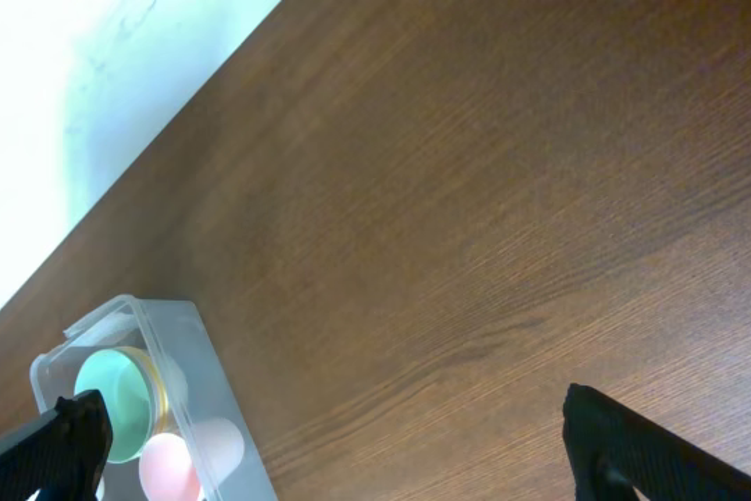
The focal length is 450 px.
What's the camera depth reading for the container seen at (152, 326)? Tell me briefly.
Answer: Depth: 44.3 cm.
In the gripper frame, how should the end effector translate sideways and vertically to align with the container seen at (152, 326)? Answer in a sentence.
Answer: In the end effector's frame, pointing the fingers straight at the container seen at (152, 326) calls for a shift of 17.3 cm to the left and 18.2 cm down.
